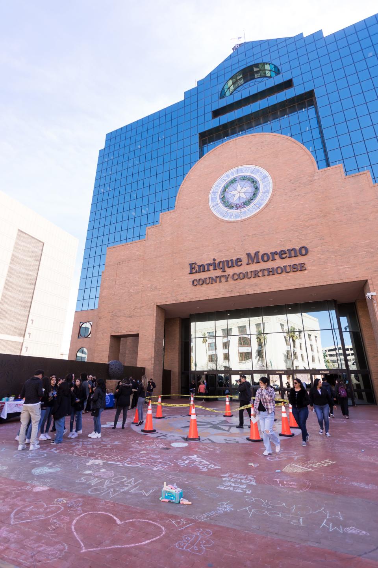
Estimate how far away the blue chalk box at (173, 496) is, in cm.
428.9
